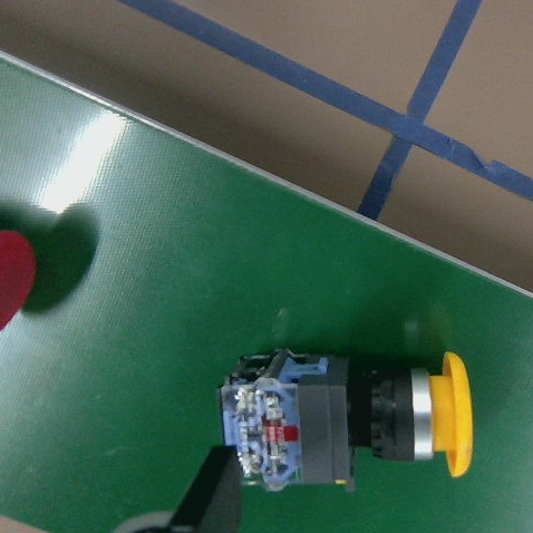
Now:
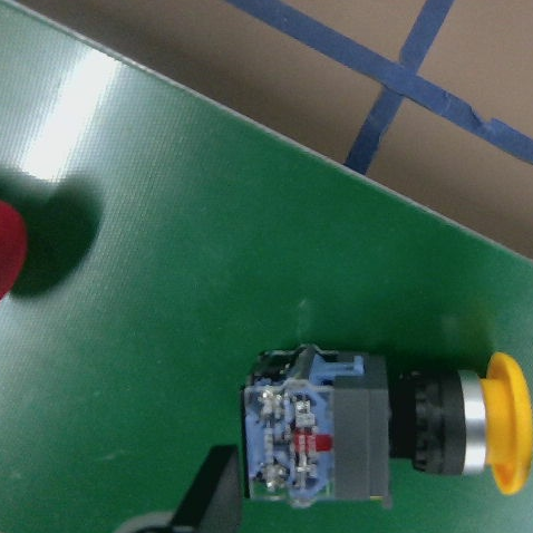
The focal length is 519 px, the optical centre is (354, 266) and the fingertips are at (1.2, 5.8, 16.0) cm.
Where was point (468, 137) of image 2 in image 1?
[471, 177]
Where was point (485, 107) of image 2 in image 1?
[486, 151]
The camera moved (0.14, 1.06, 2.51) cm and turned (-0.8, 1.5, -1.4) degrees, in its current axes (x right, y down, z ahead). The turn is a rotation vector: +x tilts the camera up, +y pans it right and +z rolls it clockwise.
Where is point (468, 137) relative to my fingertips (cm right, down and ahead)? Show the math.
Same point in image 1: (471, 177)
Lens distortion: small
With the camera's turn undone = (471, 177) rotated by (0.8, -1.5, 1.4) degrees = (459, 173)
Parallax in y = 173 - 137 = 36 px
Pixels from centre = 173 - 266 = -93 px
Depth = (focal length * move down - pixels from centre * move ahead) / parallax = (519 * 1.06 - (-93) * 2.51) / 36 = (550.14 - (-233.43)) / 36 = 783.57 / 36 = 21.8 cm
Right of the camera = (x - centre x) * depth / focal length = (468 - 354) * 21.8 / 519 = 4.8 cm
Down from the camera = (y - centre y) * depth / focal length = (137 - 266) * 21.8 / 519 = -5.4 cm
From the fingertips = (right, down, depth) - fingertips = (4.8, -5.4, 21.8) - (1.2, 5.8, 16.0) = (3.6, -11.2, 5.8) cm
Would closing now pinch that exact spot? no
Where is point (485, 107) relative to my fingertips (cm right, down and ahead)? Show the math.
Same point in image 1: (486, 151)
Lens distortion: small
With the camera's turn undone = (486, 151) rotated by (0.8, -1.5, 1.4) degrees = (475, 147)
Parallax in y = 147 - 107 = 40 px
Pixels from centre = 147 - 266 = -119 px
Depth = (focal length * move down - pixels from centre * move ahead) / parallax = (519 * 1.06 - (-119) * 2.51) / 40 = (550.14 - (-298.69)) / 40 = 848.83 / 40 = 21.2 cm
Right of the camera = (x - centre x) * depth / focal length = (485 - 354) * 21.2 / 519 = 5.4 cm
Down from the camera = (y - centre y) * depth / focal length = (107 - 266) * 21.2 / 519 = -6.5 cm
From the fingertips = (right, down, depth) - fingertips = (5.4, -6.5, 21.2) - (1.2, 5.8, 16.0) = (4.2, -12.3, 5.2) cm
Would closing now pinch that exact spot? no
